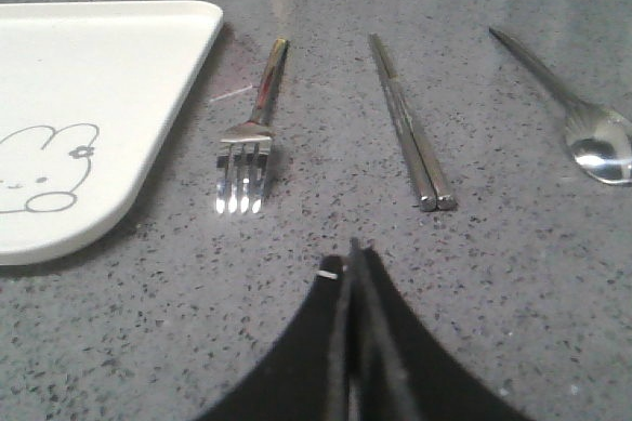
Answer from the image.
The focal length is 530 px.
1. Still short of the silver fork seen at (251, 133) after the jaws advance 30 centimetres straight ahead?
no
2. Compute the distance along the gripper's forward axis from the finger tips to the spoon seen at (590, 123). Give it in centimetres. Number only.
14.8
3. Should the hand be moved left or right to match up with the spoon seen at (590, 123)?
right
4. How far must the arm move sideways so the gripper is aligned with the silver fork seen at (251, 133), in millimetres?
47 left
